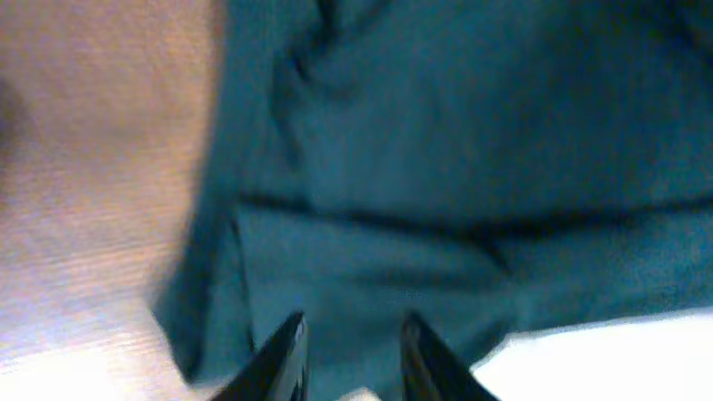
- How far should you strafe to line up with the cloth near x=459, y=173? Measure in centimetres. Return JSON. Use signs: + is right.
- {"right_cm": 5.5}
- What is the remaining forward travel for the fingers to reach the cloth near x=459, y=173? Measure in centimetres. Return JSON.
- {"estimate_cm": 11.2}
